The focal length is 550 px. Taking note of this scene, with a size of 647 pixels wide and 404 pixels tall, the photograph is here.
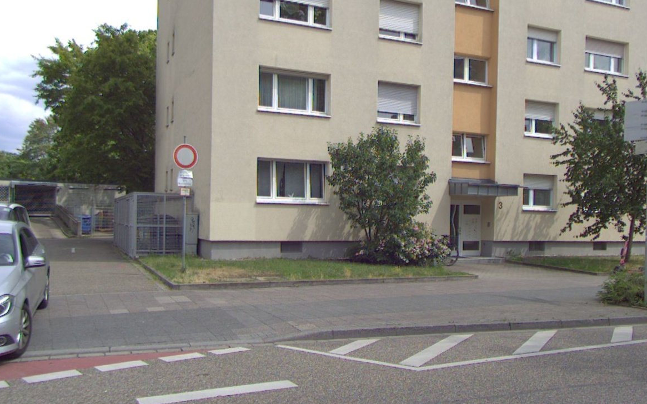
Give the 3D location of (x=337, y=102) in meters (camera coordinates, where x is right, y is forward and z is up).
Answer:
(0.46, 18.22, 3.14)

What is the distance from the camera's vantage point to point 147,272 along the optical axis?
12726 millimetres

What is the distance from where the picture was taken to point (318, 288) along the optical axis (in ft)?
35.3

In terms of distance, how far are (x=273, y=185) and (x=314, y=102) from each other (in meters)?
3.10

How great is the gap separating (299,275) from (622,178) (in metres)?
13.1

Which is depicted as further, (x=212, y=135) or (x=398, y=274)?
(x=212, y=135)

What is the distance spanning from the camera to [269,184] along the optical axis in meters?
17.4

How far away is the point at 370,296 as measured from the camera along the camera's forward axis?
33.4ft

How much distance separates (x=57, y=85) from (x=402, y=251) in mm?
21047

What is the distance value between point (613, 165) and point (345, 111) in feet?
28.3

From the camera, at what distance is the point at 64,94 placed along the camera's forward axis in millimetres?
25214

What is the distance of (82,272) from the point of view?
41.0 feet

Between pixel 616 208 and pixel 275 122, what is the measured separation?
1192 cm

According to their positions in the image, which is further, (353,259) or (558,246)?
(558,246)

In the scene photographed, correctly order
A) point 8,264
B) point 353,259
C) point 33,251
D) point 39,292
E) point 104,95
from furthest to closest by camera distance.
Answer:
point 104,95 → point 353,259 → point 39,292 → point 33,251 → point 8,264

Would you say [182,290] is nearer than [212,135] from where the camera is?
Yes

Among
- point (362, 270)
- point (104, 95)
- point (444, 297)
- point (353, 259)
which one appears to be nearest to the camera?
point (444, 297)

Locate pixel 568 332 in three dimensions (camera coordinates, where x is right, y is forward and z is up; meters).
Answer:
(3.48, 7.95, -1.79)

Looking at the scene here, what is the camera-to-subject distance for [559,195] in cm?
2241

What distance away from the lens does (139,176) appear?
28860mm

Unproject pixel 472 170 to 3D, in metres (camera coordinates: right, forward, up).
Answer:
(5.61, 21.02, 1.12)

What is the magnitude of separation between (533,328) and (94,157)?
2397 cm

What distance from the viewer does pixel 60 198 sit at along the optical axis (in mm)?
42719
